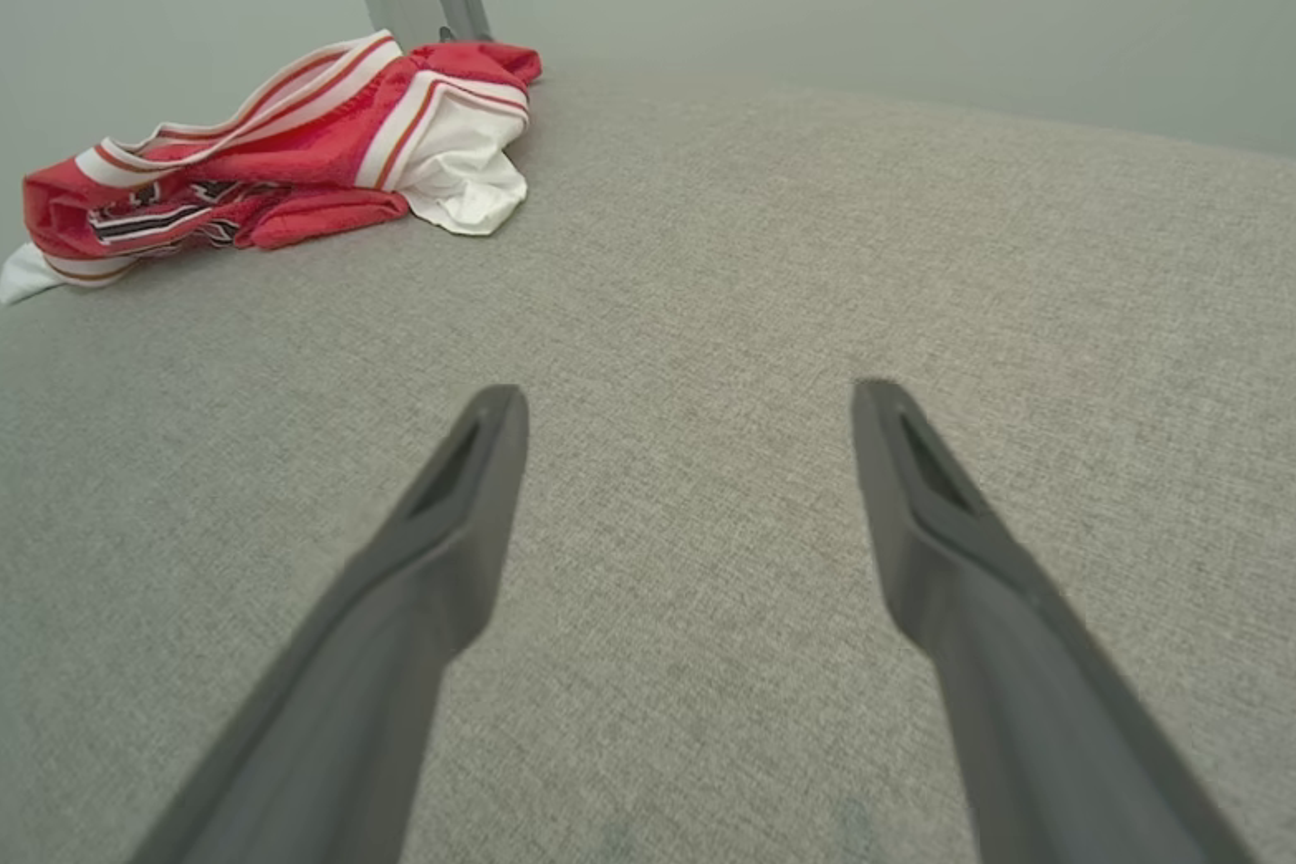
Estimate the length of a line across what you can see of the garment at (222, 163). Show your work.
Real size ≈ 23.1 cm
Opposite edges: (24, 192), (527, 120)
Apparent size = √((527 − 24)² + (192 − 120)²) = 508 px
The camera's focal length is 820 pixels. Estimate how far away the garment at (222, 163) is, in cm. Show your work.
Depth = focal length × real size / apparent size = 820 × 23.1 / 508 = 37.3 cm
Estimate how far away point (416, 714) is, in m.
0.071
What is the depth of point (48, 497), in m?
0.295
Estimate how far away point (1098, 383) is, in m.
0.238
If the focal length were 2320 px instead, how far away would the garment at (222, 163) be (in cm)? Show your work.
Depth = focal length × real size / apparent size = 2320 × 23.1 / 508 = 105.5 cm
